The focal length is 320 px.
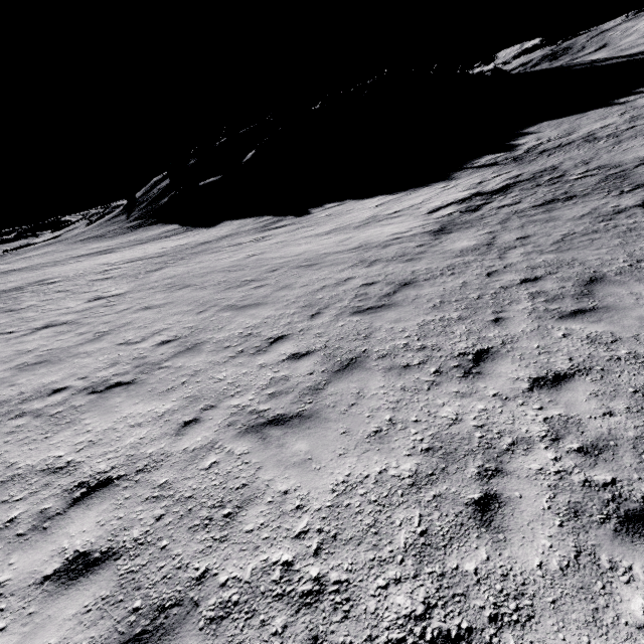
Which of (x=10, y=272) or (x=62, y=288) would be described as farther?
(x=10, y=272)

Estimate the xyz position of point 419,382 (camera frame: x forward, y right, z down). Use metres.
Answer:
(5.03, 1.52, 0.95)

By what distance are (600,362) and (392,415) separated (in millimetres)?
3148

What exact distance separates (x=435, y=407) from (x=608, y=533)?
205 centimetres

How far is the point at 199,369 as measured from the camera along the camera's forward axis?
6.67m

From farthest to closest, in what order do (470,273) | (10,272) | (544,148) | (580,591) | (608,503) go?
(10,272) > (544,148) > (470,273) > (608,503) > (580,591)

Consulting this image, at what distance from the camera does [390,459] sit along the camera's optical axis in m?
3.75

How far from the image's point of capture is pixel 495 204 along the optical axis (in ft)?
53.1

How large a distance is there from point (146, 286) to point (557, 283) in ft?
52.5

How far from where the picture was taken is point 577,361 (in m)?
4.79

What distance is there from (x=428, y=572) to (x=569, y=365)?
3.76 m

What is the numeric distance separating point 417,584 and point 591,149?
2708 cm

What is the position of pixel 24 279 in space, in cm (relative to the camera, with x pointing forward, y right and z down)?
(2619, -2418, -348)

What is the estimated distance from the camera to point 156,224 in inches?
1932

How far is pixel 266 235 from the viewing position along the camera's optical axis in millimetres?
23469

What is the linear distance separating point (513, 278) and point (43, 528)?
966 cm

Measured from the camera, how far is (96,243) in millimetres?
47000

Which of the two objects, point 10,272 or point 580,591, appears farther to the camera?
point 10,272

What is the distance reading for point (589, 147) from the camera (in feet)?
67.8

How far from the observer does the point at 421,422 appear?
4.23 meters

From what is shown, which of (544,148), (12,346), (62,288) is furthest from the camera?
(544,148)

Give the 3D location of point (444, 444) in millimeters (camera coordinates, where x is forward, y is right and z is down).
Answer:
(3828, 1453, 1453)

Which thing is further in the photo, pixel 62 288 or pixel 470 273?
pixel 62 288
